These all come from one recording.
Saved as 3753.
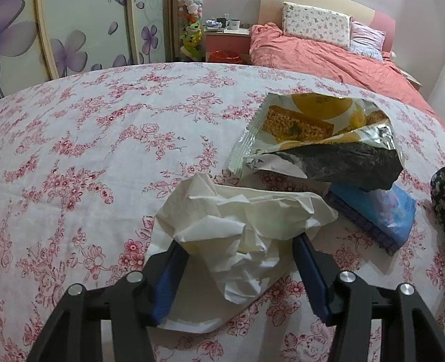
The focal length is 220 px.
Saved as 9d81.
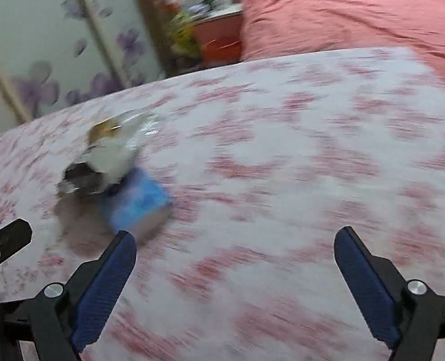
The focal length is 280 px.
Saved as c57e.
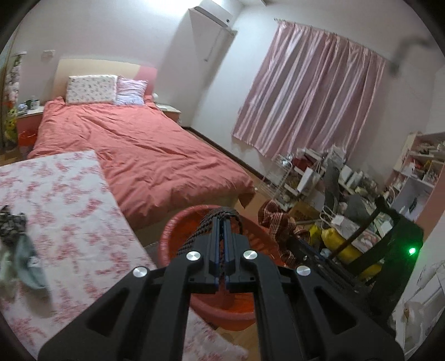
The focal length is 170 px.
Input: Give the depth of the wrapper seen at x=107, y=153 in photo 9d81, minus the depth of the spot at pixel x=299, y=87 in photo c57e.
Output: -165.3 cm.
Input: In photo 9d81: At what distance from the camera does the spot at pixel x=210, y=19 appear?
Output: Approximately 172.5 cm.
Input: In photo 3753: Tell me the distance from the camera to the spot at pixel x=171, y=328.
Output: Approximately 9.2 cm.
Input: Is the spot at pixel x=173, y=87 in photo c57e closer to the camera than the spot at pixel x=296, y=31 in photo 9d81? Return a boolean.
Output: False
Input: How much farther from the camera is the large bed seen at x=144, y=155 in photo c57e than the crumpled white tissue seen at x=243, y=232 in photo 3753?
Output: 88.1 cm.
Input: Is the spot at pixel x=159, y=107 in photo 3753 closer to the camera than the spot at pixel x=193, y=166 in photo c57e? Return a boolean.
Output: True
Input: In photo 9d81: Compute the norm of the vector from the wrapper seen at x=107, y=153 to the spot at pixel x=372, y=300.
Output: Approximately 19.3 cm.
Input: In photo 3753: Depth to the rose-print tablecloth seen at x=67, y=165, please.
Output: Approximately 16.3 cm.
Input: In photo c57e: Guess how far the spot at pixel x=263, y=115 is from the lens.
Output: Approximately 229.7 cm.
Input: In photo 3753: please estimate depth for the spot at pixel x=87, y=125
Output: Approximately 20.1 cm.
